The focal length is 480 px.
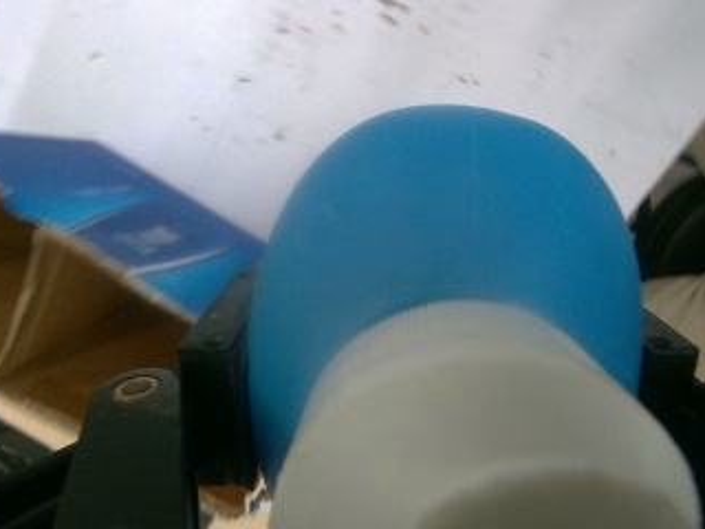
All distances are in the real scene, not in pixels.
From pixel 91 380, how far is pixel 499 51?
35.2cm

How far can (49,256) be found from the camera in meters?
0.239

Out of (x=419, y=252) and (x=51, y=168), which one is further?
(x=51, y=168)

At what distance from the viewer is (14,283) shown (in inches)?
13.31

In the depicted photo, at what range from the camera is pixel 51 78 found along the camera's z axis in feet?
1.244

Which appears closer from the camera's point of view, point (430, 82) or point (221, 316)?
point (221, 316)

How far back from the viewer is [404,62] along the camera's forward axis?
349mm

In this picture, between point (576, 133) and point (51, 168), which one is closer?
point (51, 168)

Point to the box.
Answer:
(20, 298)

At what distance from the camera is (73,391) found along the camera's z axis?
0.926 feet

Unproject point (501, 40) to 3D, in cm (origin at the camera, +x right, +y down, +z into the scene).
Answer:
(10.7, -16.1, 33.8)

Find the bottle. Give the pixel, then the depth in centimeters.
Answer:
(450, 254), 8.2 centimeters

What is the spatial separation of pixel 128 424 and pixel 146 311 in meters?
0.340

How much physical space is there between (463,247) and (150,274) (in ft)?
0.685

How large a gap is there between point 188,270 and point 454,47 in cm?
24.2

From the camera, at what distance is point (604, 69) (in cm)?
33.6

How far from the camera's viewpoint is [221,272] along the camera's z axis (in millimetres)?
300

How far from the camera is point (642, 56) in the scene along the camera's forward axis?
0.331 metres

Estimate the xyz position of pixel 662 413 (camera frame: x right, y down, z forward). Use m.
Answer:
(0.060, 0.029, 0.091)
